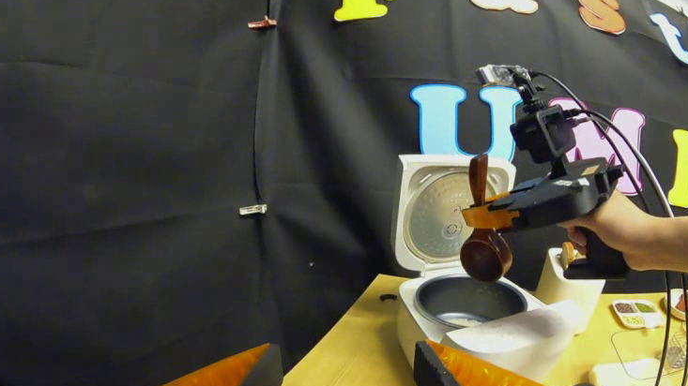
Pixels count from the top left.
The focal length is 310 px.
**How much further from the camera does the white chopstick holder located at (568, 288) appear to be than the white bowl located at (521, 332)?**
165 millimetres

**distance camera the surface at (236, 187)**
874 millimetres

**Could you estimate how far the surface at (363, 300) is from the camera?**
771 millimetres

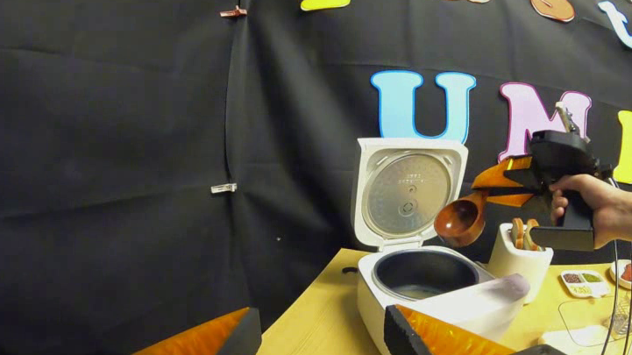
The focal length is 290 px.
**distance camera the surface at (506, 76)**
698 millimetres

**Could you estimate how far the surface at (411, 97) is from the camera?**
821 millimetres

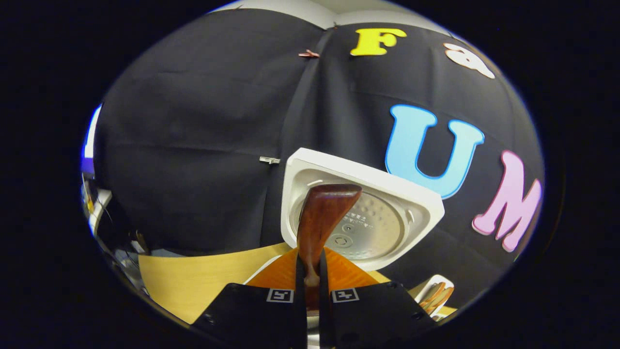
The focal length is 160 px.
**distance camera the spoon handle located at (322, 218)**
90 millimetres

**Could you estimate how far the lid located at (387, 213) is from the camera?**
188 millimetres

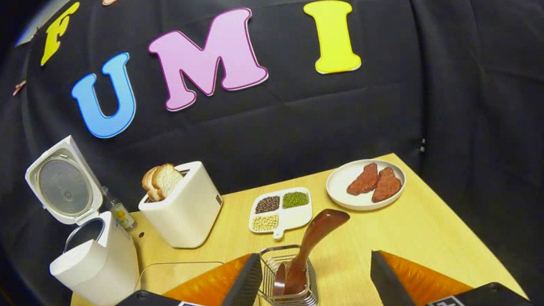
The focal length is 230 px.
**distance camera the chopstick holder located at (288, 295)**
223 millimetres

**Could you estimate how far the surface at (414, 70) is from the camera?**
654 millimetres

